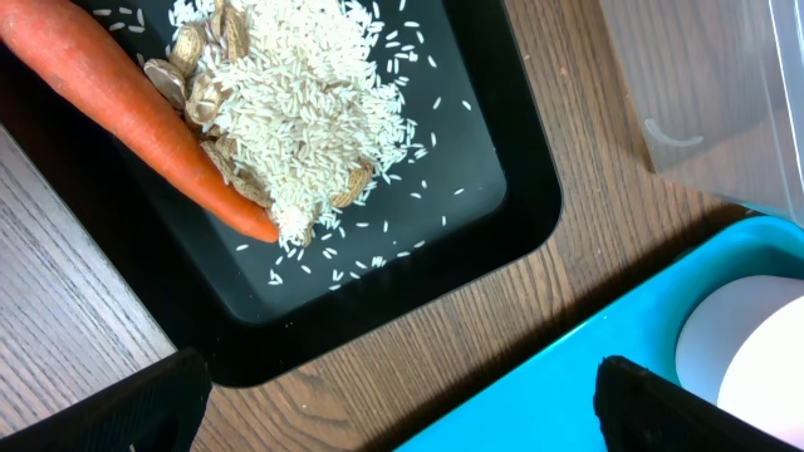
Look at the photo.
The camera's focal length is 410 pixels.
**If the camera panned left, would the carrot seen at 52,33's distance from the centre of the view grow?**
no

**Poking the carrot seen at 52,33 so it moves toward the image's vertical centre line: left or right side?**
left

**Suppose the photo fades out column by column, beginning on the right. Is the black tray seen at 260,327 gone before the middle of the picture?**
no

